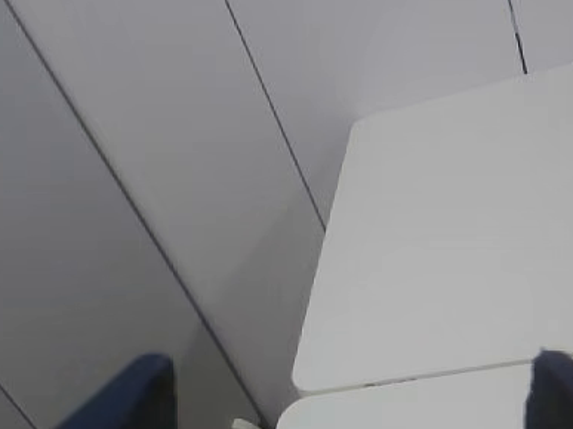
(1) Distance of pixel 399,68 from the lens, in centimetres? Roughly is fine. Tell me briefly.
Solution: In this image, the depth of pixel 399,68 is roughly 111 centimetres.
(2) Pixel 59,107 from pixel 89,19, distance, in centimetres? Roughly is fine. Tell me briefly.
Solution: Going straight from pixel 59,107 to pixel 89,19 covers 16 centimetres.
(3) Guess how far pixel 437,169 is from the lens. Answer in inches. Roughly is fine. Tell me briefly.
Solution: The range from the camera to pixel 437,169 is 37 inches.
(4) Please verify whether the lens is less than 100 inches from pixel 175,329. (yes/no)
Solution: Yes
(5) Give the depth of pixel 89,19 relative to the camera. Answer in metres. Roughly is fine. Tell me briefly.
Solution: Pixel 89,19 lies at roughly 1.16 metres from the camera.
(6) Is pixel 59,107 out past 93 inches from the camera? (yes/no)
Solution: No
